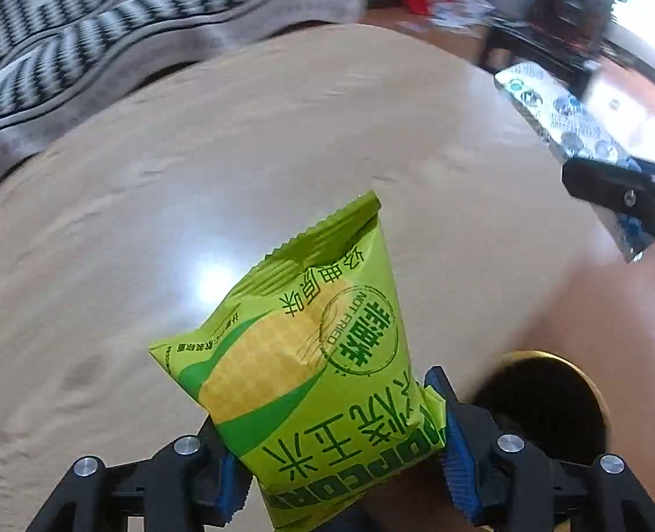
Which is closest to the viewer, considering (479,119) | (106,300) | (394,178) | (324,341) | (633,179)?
(324,341)

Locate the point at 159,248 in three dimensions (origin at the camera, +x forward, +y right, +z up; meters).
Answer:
(0.279, -0.141, 0.016)

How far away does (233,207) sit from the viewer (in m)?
0.300

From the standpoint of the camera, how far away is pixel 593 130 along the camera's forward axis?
5.47 inches

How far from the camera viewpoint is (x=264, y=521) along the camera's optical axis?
171 mm

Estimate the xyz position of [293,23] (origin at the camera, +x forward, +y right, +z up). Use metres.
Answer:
(0.829, -0.100, 0.677)

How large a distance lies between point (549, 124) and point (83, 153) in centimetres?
48.3

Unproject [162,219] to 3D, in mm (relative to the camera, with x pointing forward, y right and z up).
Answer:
(296, -148, 43)

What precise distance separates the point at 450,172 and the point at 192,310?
258 millimetres

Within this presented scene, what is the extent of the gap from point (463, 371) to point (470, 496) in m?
0.172

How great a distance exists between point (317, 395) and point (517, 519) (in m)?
0.051

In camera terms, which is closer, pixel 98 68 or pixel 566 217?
pixel 566 217

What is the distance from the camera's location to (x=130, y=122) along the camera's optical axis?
0.391m

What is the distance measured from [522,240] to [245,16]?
0.858 meters

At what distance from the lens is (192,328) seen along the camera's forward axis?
0.241 meters

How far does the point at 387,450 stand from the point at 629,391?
0.902 meters

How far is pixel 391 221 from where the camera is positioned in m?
0.288

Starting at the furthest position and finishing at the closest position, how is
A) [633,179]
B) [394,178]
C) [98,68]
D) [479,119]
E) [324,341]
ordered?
1. [98,68]
2. [479,119]
3. [394,178]
4. [633,179]
5. [324,341]

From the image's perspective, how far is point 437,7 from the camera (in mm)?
1680

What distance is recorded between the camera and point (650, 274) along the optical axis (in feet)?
2.490

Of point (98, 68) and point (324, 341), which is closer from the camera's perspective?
point (324, 341)

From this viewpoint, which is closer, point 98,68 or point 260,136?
point 260,136

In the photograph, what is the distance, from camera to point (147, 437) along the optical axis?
199 mm
